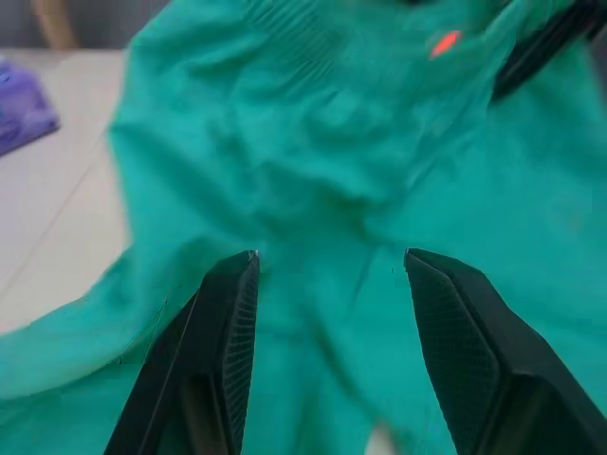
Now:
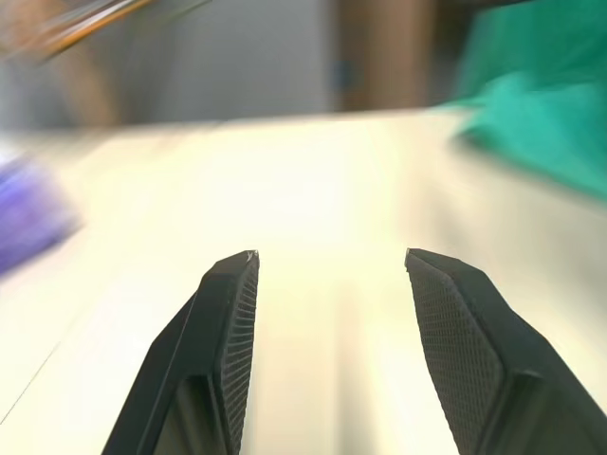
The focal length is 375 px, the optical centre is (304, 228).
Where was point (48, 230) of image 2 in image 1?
[40, 122]
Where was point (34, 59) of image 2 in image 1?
out of view
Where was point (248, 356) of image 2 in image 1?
on the gripper
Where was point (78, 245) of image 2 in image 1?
[64, 138]
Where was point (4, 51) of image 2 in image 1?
out of view
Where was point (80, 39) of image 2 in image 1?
out of view
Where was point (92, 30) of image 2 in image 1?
out of view
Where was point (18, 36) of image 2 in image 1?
out of view
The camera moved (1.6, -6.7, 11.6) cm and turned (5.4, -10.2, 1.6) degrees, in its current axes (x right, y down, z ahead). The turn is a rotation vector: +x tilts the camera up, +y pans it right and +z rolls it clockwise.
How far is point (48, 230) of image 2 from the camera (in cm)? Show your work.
In image 1: (40, 122)
Lens distortion: small
With the camera's turn undone = (40, 122) rotated by (-5.4, 10.2, -1.6) degrees = (132, 173)
Parallax in x = 132 - 48 = 84 px
Pixels from centre = 132 - 304 = -172 px
Depth = (focal length · move right - pixels from centre · move ahead) / parallax = (375 · 1.6 - (-172) · 11.6) / 84 = (600 - (-1995.2)) / 84 = 2595.2 / 84 = 30.9 cm
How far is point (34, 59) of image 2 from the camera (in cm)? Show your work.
In image 1: out of view, so can't triangulate
Depth by eye ≈ 36.6 cm
